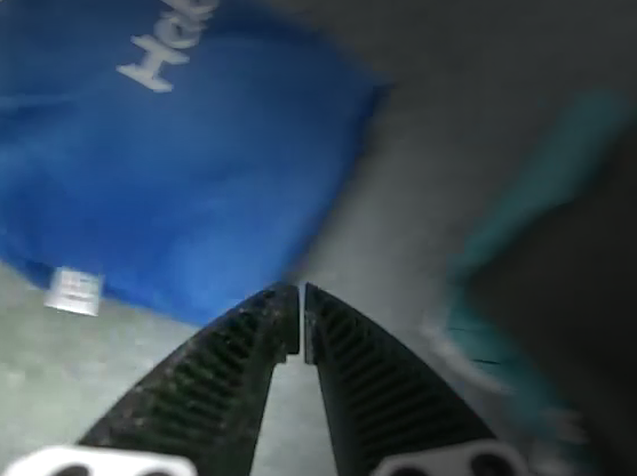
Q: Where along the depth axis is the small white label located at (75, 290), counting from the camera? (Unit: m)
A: 0.233
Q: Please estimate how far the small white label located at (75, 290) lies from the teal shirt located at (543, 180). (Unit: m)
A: 0.211
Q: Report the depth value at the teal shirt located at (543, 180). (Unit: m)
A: 0.226
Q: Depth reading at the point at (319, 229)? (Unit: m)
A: 0.236
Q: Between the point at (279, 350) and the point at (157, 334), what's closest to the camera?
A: point at (279, 350)
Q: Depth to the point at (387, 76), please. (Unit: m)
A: 0.222
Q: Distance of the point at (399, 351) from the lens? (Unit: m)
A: 0.108
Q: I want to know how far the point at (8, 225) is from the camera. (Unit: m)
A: 0.220
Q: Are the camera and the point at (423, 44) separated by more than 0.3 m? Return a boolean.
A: False
